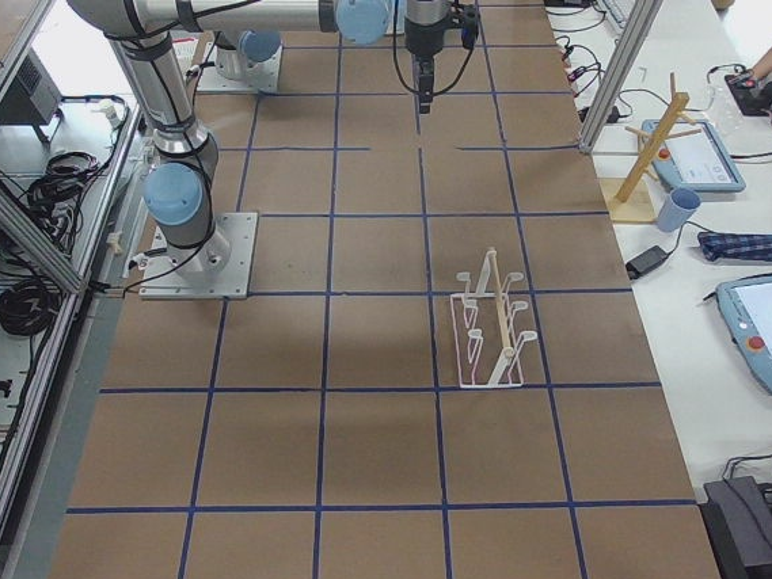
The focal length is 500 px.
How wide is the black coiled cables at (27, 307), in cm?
23.0
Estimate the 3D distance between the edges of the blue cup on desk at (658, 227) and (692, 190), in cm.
12.2
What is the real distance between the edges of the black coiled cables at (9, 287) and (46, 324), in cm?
23.7
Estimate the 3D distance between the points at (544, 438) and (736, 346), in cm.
55.9
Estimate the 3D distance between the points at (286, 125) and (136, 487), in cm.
104.7
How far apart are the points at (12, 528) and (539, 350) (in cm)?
180.7
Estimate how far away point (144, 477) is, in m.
0.976
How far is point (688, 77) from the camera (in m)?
1.695
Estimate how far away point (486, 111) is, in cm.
149.8
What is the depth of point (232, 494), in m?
0.959
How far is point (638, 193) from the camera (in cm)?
140.9
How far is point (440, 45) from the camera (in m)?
0.890
